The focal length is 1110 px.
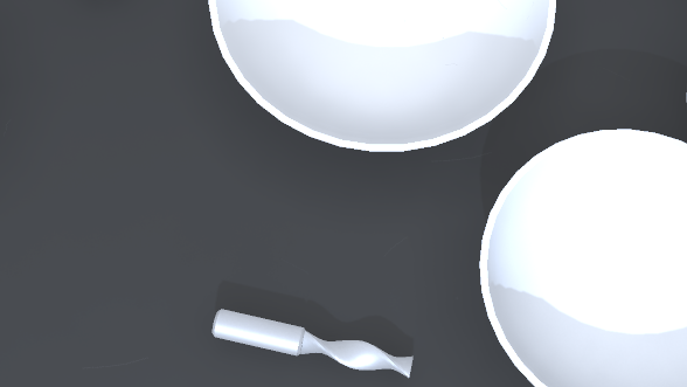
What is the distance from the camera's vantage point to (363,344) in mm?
457

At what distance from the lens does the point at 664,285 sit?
47.0 centimetres

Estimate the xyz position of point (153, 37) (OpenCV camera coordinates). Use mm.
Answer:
(-87, -72, 512)

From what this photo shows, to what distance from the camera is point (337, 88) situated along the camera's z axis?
499 millimetres

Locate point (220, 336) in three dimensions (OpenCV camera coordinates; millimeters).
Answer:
(-51, 59, 459)

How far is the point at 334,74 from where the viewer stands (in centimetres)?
50.2

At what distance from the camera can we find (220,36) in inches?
18.39

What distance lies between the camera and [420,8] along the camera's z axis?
51.3 cm

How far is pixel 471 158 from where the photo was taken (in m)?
0.493

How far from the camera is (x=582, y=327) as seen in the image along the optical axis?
0.464 meters

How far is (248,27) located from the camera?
1.609 feet

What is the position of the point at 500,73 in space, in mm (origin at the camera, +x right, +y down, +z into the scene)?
(69, -53, 483)
